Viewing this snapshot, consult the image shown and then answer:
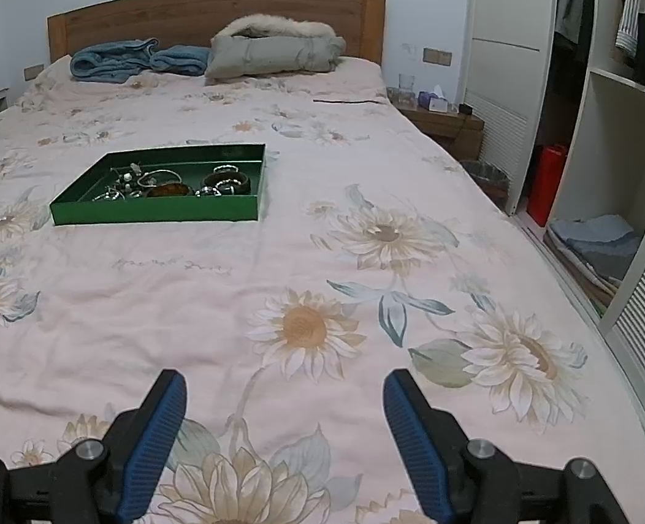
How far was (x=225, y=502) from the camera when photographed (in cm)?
18.8

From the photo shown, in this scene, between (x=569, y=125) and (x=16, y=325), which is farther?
(x=569, y=125)

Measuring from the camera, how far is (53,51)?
1.501m

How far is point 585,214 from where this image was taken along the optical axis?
1257 millimetres

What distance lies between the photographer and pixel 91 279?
13.65 inches

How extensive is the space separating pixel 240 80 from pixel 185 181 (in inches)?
38.52

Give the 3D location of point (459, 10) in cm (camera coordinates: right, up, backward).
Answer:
(77.6, 136.0, -161.3)

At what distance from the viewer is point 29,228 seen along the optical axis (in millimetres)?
416

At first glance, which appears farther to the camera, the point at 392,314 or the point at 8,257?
the point at 8,257

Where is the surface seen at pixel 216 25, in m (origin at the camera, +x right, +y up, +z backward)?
(-0.504, 1.201, -1.574)

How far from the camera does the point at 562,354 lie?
0.298m

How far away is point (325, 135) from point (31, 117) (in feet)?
4.030

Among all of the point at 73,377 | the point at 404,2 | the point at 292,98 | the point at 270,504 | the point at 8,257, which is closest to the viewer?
the point at 270,504

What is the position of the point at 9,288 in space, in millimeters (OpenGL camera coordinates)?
(-350, -28, -315)

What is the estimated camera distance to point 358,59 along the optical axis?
60.81 inches

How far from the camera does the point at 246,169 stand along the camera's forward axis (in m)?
0.606

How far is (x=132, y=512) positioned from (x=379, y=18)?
2035 mm

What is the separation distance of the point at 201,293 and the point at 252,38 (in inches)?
56.01

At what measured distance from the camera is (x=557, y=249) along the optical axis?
47.14 inches

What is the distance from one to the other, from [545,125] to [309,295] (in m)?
1.426

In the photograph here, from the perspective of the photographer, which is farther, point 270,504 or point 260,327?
point 260,327

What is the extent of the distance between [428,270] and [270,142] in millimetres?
477

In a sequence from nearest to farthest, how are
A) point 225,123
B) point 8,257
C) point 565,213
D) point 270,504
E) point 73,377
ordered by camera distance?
point 270,504, point 73,377, point 8,257, point 225,123, point 565,213
